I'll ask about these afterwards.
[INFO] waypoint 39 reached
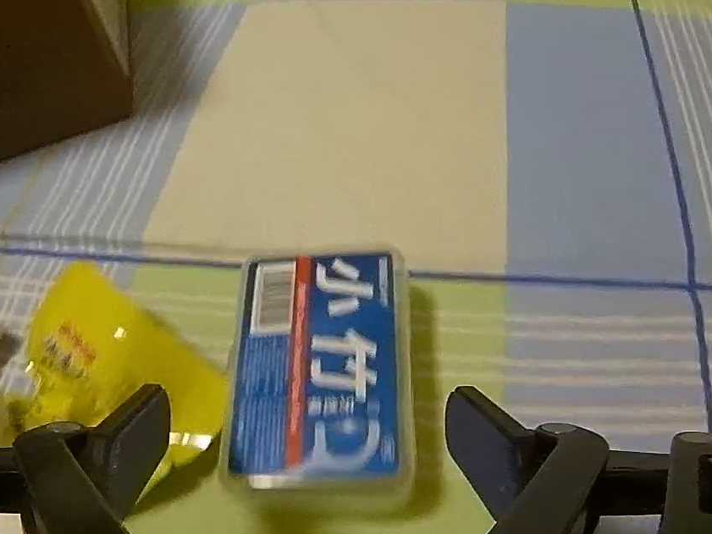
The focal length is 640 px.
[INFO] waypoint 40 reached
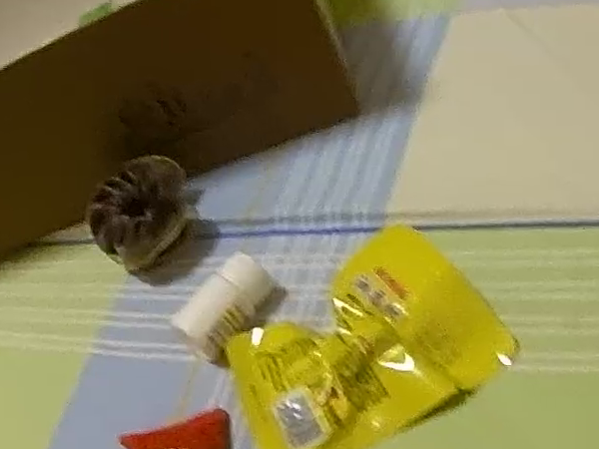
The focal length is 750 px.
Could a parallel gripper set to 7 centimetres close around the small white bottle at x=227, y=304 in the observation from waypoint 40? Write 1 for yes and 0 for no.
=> 1
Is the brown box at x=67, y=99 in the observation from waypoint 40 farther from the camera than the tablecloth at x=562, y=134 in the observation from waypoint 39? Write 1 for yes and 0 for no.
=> 1
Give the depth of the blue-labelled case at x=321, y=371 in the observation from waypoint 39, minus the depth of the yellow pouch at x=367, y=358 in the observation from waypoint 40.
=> -11.6 centimetres
